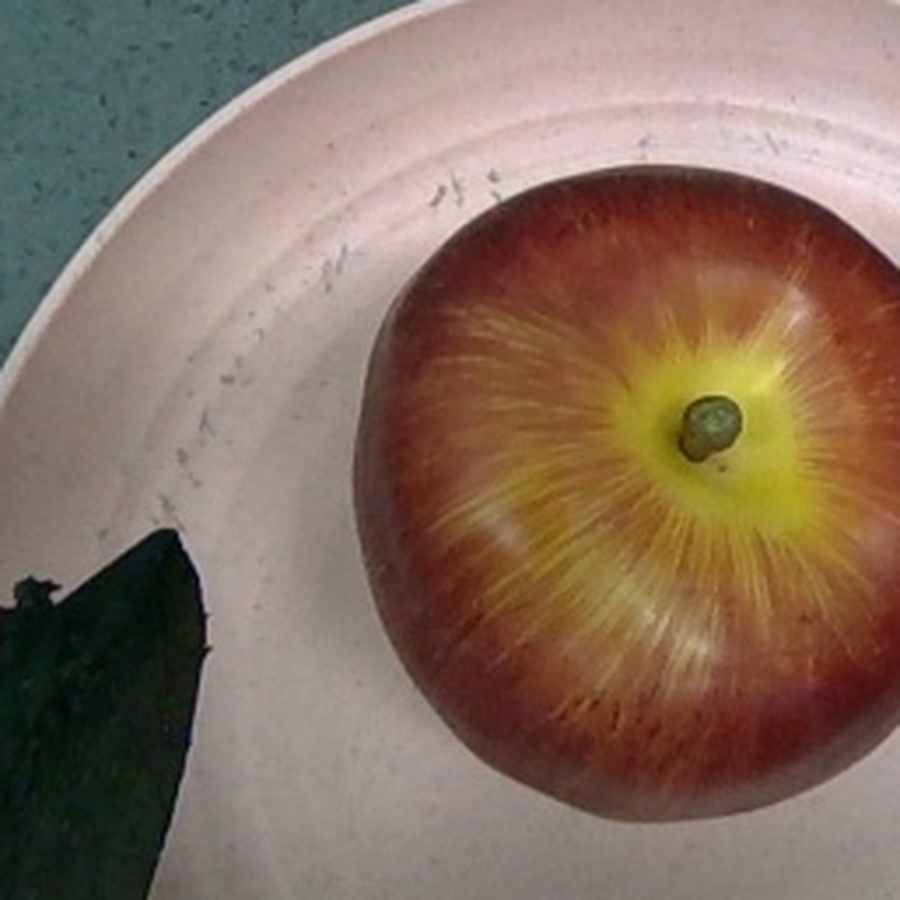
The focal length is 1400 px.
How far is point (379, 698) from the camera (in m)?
0.20
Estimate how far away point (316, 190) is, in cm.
21.9
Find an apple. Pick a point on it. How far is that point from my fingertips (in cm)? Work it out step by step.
Where the fingertips would meet: at (780, 582), depth ≈ 10.2 cm
Apple: at (667, 446), depth ≈ 15.0 cm
Forward = object depth − fingertip depth = 15.0 − 10.2 = 4.8 cm
Right of the fingertips ≈ -0.7 cm
Down from the fingertips ≈ -0.6 cm
Total distance = √(forward² + right² + down²) = √(4.8² + (-0.7)² + (-0.6)²) = 4.9 cm
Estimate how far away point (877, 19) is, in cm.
24.0
